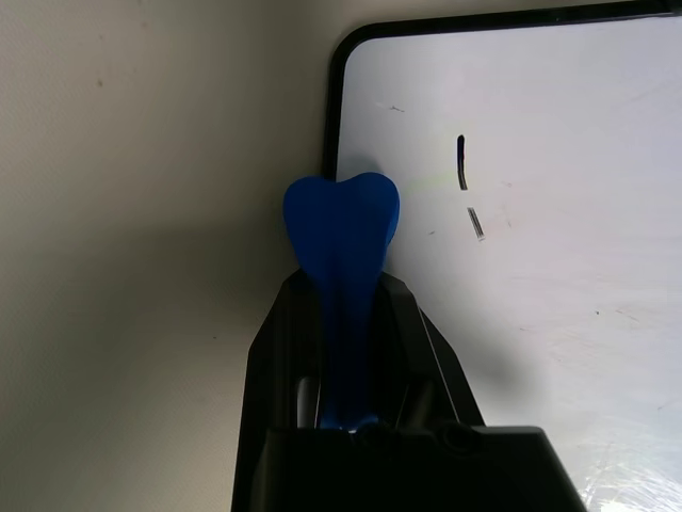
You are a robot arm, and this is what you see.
Can you tell how far the blue eraser located at column 341, row 226 is from the camera?
[a] 73 millimetres
[b] 131 millimetres

b

Range to the point at column 433, row 441?
[a] 139 millimetres
[b] 64 millimetres

b

how far the point at column 248, row 400 from the blue eraser located at column 341, row 226
[a] 97 millimetres
[b] 65 millimetres

b

Which has the lower depth value, the point at column 318, row 218 or the point at column 248, row 400?
[a] the point at column 318, row 218
[b] the point at column 248, row 400

b

Is the point at column 515, row 444 more remote from the camera than the point at column 413, row 402?
[a] Yes
[b] No

b

camera to the point at column 407, row 419 distance pls
[a] 52 millimetres
[b] 90 millimetres
[c] 157 millimetres
[d] 30 millimetres

b

From where this photo was taken, how far away is the point at column 275, row 205?
[a] 176 millimetres
[b] 99 millimetres

a

Kindly provide the distance between the point at column 515, row 444 and the point at column 433, row 441.
[a] 13 millimetres
[b] 26 millimetres

a

